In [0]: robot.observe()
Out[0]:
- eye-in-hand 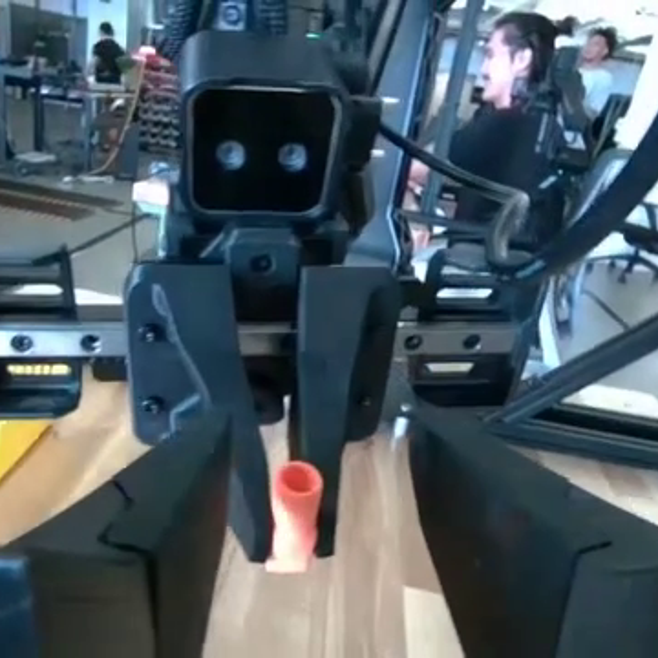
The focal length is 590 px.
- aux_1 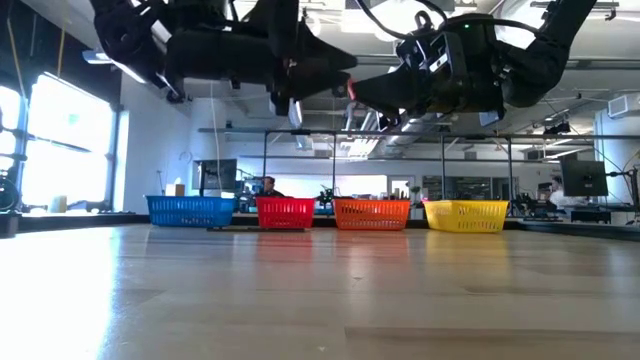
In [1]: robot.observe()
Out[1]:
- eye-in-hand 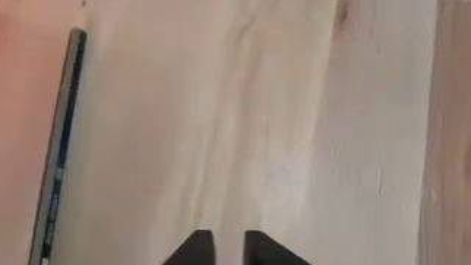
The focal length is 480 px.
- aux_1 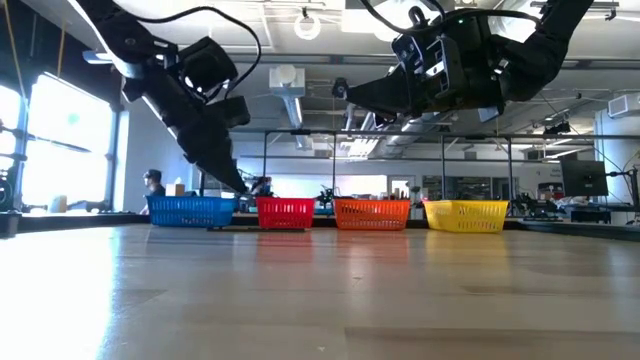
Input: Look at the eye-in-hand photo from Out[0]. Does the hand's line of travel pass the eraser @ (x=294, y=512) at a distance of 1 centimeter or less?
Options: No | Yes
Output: No
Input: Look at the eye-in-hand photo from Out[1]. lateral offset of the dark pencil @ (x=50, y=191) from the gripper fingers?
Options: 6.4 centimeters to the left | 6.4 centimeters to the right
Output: 6.4 centimeters to the left
